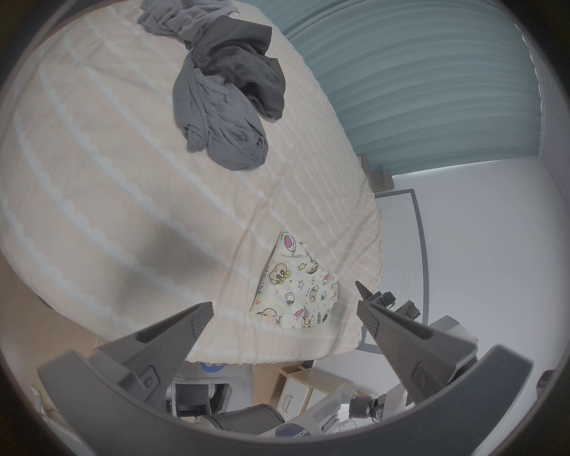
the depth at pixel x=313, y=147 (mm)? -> 568 millimetres
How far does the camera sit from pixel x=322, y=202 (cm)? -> 56.1 centimetres
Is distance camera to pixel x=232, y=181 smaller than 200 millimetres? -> no
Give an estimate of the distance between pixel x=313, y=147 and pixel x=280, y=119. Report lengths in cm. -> 19.5 centimetres
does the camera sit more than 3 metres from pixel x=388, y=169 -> no
